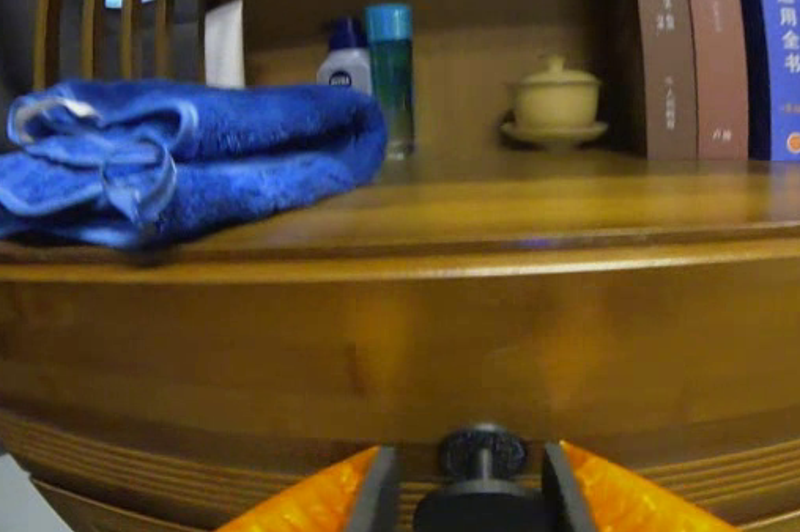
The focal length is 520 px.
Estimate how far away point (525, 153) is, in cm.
38.8
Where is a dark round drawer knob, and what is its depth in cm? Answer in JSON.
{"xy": [481, 507], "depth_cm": 11.9}
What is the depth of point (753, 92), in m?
0.302
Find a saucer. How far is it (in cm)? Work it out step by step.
Location: (555, 139)
Endpoints: (506, 134), (600, 136)
Span in the image = sqrt((600 - 506)^2 + (136 - 134)^2) = 94 px
Real span ≈ 7.5 cm
Distance from the camera = focal length * real span / span in the image = 520 * 7.5 / 94 = 41.5 cm
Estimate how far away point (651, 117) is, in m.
0.312
